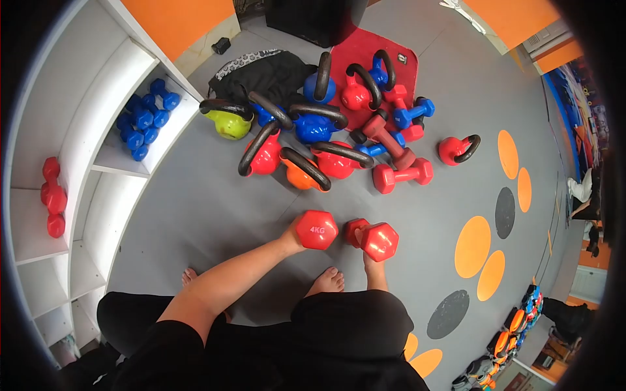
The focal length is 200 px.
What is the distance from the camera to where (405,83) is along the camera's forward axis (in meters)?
0.673

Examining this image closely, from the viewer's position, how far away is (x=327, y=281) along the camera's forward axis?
60.5 centimetres

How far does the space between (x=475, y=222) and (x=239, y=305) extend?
0.994m

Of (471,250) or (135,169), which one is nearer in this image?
(135,169)

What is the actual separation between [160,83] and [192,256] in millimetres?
709

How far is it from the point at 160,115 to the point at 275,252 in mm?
642

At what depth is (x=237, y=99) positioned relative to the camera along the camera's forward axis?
54.9cm

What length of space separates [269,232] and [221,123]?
36.9 centimetres

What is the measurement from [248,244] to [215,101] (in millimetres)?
444

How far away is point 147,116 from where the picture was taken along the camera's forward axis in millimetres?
480

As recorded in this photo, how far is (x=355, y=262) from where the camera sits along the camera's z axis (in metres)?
0.638

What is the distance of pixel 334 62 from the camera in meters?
0.641

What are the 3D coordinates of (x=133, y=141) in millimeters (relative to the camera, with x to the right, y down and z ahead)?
(-612, -191, 469)

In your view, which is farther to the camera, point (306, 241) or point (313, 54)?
point (313, 54)

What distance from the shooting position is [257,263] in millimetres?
369

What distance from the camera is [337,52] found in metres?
0.646

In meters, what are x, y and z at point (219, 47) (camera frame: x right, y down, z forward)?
(-0.365, -0.600, 0.574)

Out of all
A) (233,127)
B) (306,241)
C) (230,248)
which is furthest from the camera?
(230,248)

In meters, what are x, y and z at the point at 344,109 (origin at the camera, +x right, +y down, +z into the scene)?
(0.116, -0.300, 0.638)

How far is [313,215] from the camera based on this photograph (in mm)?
422

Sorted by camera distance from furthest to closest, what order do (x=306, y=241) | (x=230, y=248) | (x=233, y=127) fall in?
(x=230, y=248), (x=233, y=127), (x=306, y=241)

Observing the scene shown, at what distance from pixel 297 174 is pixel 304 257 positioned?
26.3cm
